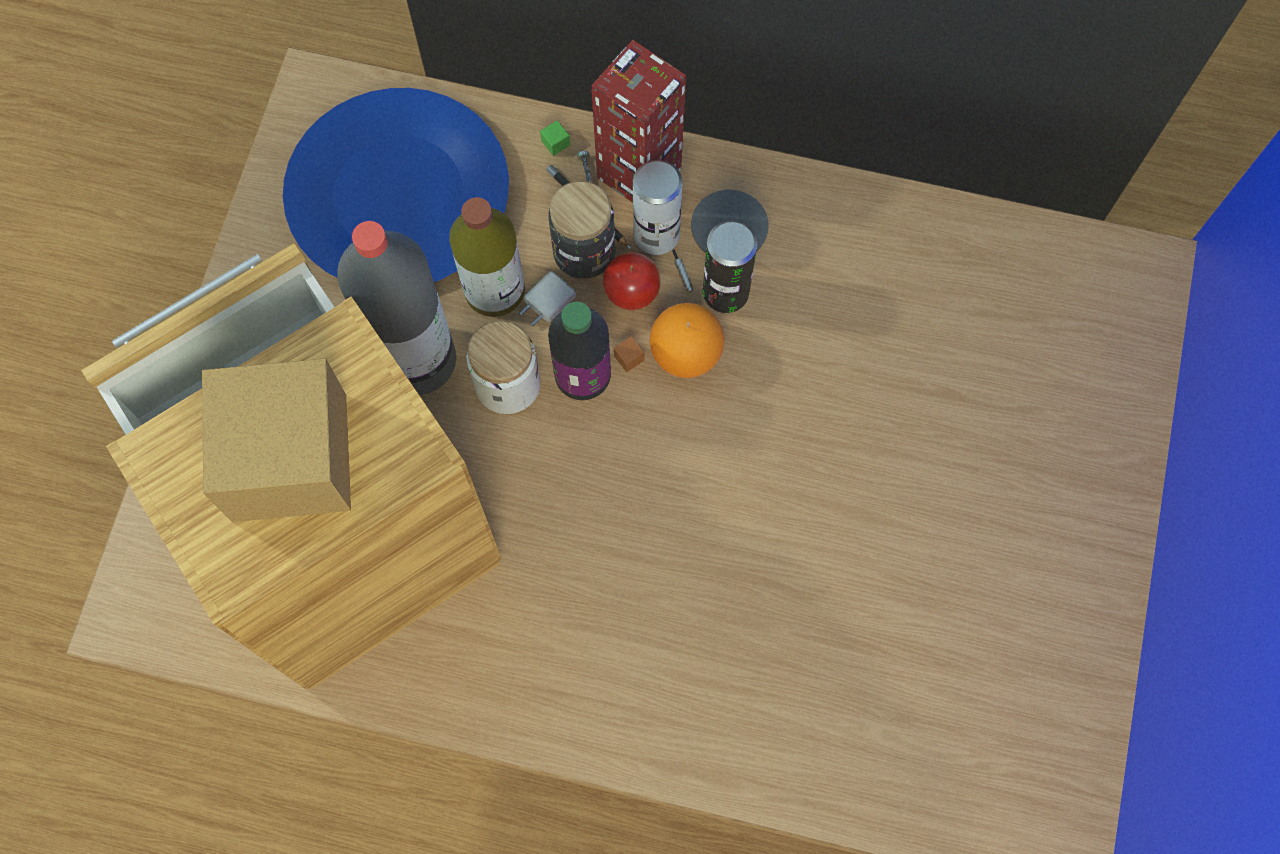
Seen from the camera, the jar at (503,367) lies at a depth of 1.55 m.
The estimated width of the jar at (503,367) is 0.07 m.
The Euclidean distance from the jar at (503,367) to the bottle at (487,259) measures 0.11 m.
The camera is separated from the plate at (391,173) by 1.74 m.
